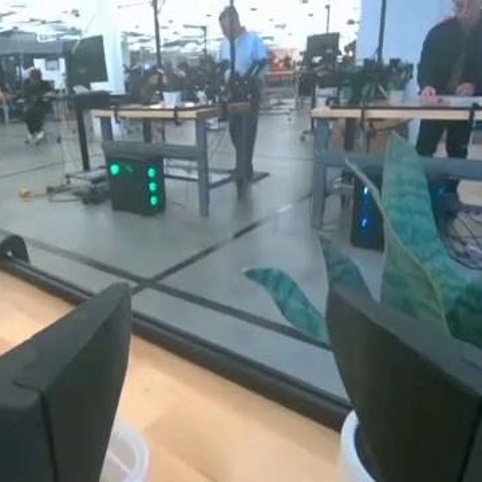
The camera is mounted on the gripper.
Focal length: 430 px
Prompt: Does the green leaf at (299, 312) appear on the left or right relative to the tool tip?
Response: right

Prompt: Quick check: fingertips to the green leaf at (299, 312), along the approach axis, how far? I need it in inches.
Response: 2.3 inches

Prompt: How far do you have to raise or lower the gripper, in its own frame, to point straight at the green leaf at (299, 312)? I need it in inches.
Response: down by 1.3 inches

